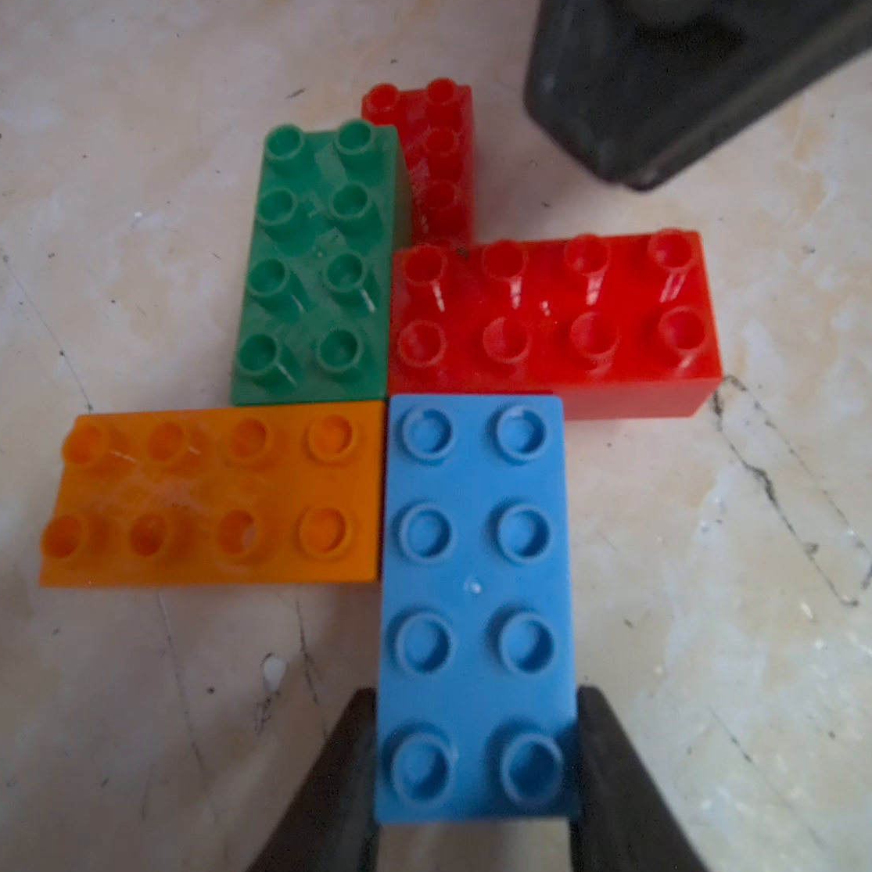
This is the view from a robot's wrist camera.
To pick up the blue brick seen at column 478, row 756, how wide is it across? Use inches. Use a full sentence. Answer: The blue brick seen at column 478, row 756 has a width of 1.2 inches.
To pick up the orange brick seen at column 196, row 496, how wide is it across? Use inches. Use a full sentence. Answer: The orange brick seen at column 196, row 496 has a width of 1.1 inches.
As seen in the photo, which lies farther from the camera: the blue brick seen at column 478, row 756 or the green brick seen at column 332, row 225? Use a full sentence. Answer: In this photo, of the blue brick seen at column 478, row 756 and the green brick seen at column 332, row 225, the more distant one is the green brick.
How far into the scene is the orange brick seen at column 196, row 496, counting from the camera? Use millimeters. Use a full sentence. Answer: From the lens, the orange brick seen at column 196, row 496 is about 95 millimeters away.
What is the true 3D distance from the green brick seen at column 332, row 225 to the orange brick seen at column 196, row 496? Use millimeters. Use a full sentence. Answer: A string stretched from the green brick seen at column 332, row 225 to the orange brick seen at column 196, row 496 would measure 57 millimeters.
